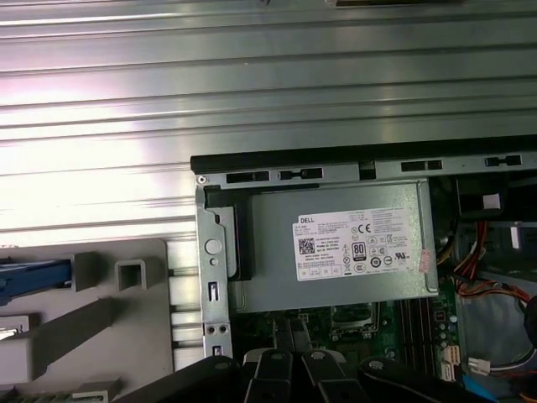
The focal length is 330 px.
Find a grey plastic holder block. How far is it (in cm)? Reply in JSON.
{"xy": [144, 273], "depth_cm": 32.4}
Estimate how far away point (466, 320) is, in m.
0.37
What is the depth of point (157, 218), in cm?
37.2
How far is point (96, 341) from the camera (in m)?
0.36
